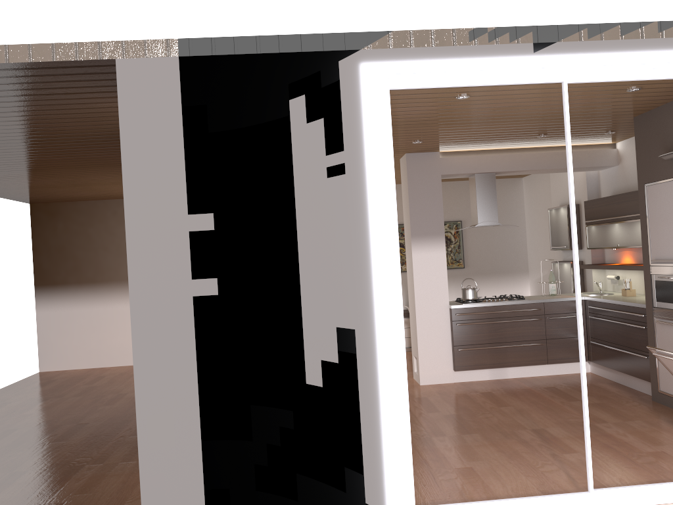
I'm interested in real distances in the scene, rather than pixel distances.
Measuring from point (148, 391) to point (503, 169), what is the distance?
5.05m

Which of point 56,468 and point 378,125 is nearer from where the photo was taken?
point 378,125

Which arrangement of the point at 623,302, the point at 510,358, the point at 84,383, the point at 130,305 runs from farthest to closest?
the point at 84,383 > the point at 510,358 > the point at 623,302 > the point at 130,305

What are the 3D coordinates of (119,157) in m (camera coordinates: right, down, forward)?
(-2.23, -0.98, 5.98)

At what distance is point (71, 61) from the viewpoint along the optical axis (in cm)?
320

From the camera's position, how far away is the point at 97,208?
9.43 metres

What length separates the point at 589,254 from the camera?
7.48 meters

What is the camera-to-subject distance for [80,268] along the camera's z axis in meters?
9.40

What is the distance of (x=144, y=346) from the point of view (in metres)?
3.19

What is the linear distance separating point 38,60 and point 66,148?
2421 mm

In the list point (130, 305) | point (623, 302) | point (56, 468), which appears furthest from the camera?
point (623, 302)

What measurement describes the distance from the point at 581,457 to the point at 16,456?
4.59m

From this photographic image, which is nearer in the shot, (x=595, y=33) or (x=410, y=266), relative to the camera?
(x=595, y=33)

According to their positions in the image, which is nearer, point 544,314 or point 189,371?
point 189,371

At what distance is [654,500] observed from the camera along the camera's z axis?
3.37 m

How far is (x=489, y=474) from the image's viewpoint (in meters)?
3.97

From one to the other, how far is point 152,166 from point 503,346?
4835 millimetres

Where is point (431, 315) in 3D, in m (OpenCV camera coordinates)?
(1.10, 0.74, 6.78)

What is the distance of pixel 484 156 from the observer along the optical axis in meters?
6.85

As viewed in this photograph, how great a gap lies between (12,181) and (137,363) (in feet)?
16.6

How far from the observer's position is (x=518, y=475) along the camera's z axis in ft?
12.9

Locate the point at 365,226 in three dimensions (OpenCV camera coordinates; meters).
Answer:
(0.16, -0.15, 3.28)

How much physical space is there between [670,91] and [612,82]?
2.36 ft
